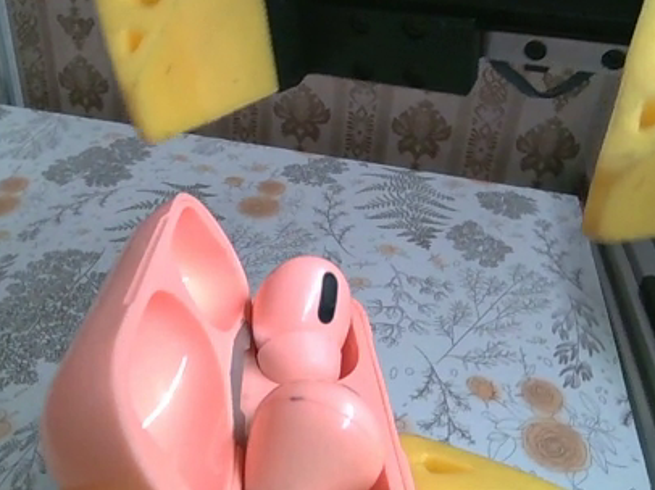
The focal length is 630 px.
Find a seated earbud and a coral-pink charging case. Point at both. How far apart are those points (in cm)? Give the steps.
Seated earbud: at (315, 456), depth: about 6.2 cm
Coral-pink charging case: at (142, 452), depth: about 5.2 cm
Difference in the image plane: about 1.5 cm
Depth difference = 6.2 - 5.2 = 1.0 cm
Distance = sqrt(difference in the image plane^2 + depth difference^2) = sqrt(1.5^2 + 1.0^2) = 1.8 cm
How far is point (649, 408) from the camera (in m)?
0.410
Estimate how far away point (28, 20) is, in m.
0.763
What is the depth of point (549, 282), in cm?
52.0
